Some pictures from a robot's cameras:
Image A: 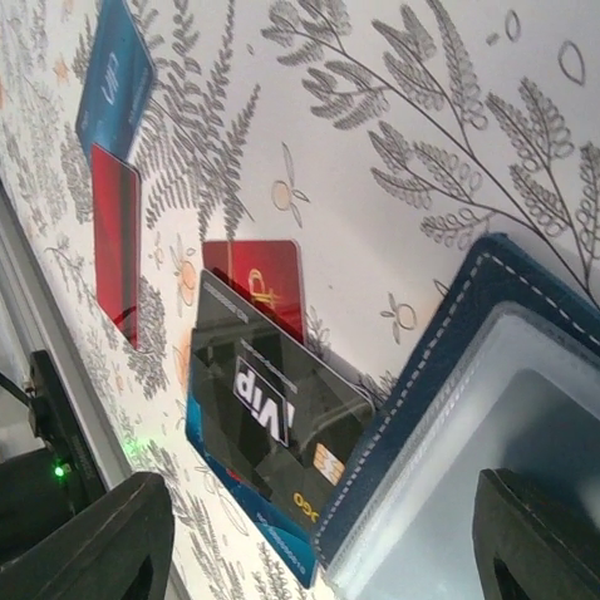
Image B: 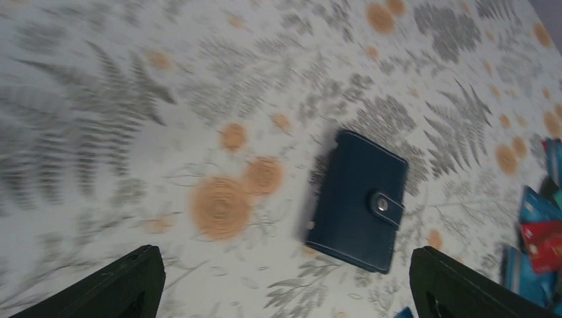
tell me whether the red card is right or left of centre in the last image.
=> right
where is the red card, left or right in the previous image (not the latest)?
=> left
